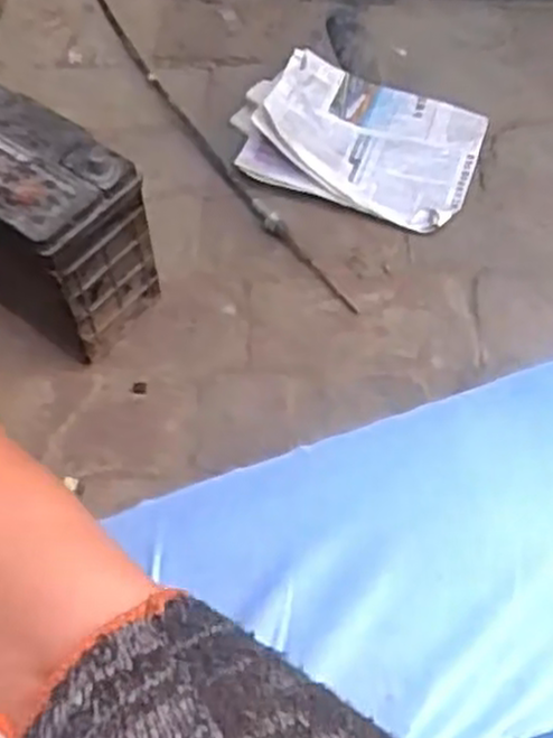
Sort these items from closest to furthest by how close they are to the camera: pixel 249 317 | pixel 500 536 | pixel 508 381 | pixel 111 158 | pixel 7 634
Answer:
pixel 7 634 → pixel 500 536 → pixel 508 381 → pixel 111 158 → pixel 249 317

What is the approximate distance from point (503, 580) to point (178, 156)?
2.805 ft

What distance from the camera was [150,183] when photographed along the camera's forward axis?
3.425ft

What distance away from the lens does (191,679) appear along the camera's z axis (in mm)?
185

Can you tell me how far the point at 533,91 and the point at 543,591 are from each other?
0.92 metres

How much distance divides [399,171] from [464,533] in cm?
76.9

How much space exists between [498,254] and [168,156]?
0.42 m

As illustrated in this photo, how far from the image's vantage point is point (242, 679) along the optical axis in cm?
18.8

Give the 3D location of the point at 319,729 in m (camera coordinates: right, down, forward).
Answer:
(0.009, 0.077, 0.185)

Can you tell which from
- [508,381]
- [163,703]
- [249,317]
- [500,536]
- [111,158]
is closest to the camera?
[163,703]

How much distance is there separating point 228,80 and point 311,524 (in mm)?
923

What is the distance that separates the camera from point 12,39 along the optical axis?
1225mm

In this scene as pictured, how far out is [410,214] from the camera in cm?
97.4

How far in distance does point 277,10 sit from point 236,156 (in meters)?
0.33

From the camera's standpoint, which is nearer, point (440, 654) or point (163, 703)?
point (163, 703)

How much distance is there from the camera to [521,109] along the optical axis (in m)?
1.06

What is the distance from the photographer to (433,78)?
1.13 metres

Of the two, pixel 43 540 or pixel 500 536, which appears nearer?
pixel 43 540

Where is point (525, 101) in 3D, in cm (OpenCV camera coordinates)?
(31.5, -33.9, 107.3)

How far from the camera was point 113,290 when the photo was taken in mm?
857

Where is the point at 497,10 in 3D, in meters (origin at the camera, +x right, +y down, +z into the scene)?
(0.294, -0.478, 1.123)

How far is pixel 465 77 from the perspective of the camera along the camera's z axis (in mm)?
1110

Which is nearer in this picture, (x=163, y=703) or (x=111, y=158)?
(x=163, y=703)
